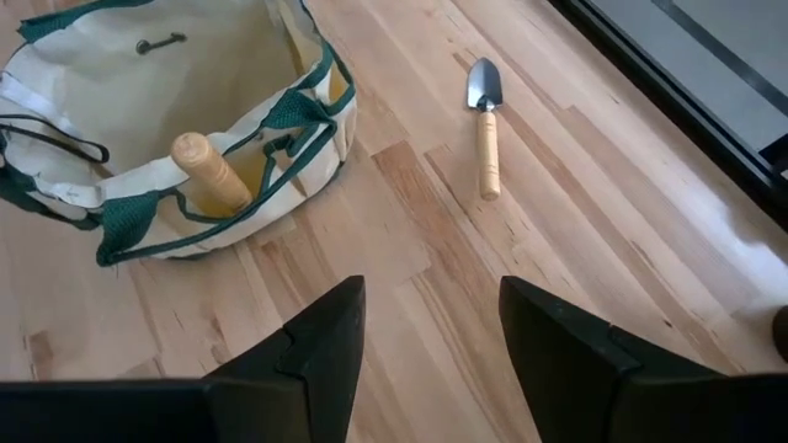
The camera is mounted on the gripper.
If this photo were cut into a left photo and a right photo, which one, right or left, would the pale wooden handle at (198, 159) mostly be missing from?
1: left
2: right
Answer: 2
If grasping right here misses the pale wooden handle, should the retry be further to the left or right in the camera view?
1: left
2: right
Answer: 1
